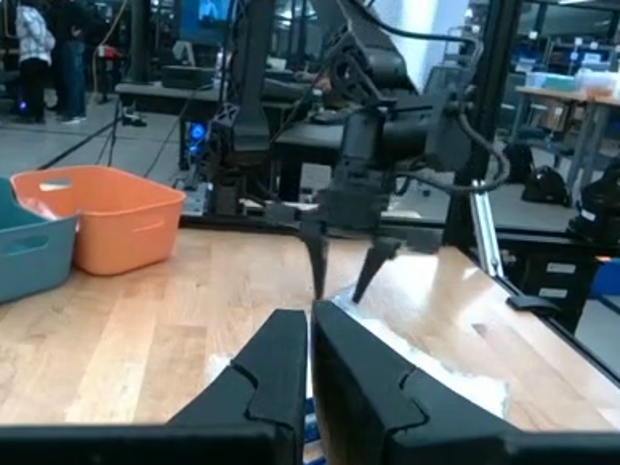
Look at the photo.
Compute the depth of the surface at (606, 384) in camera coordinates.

19.3 in, roughly.

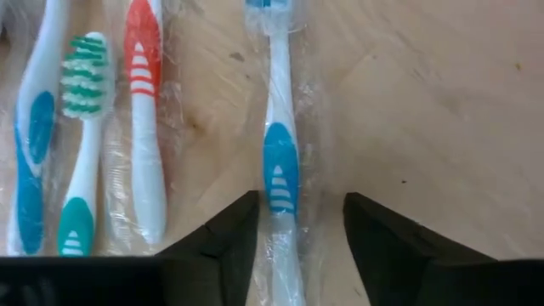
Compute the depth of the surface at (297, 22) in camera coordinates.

3.8 in, roughly.

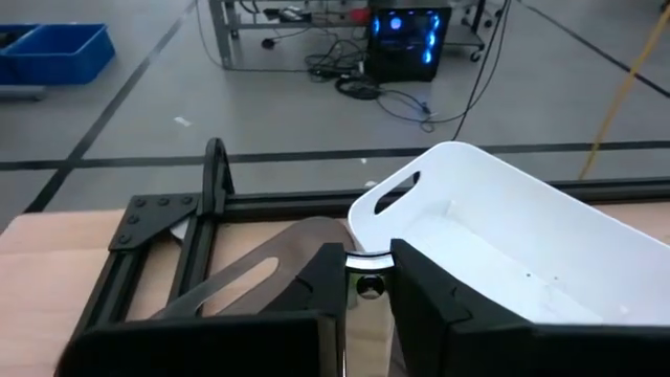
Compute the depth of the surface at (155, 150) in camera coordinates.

75.7 in, roughly.

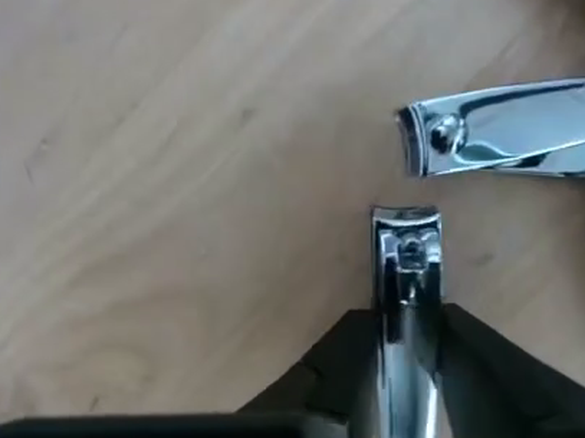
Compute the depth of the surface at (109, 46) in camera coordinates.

3.8 in, roughly.

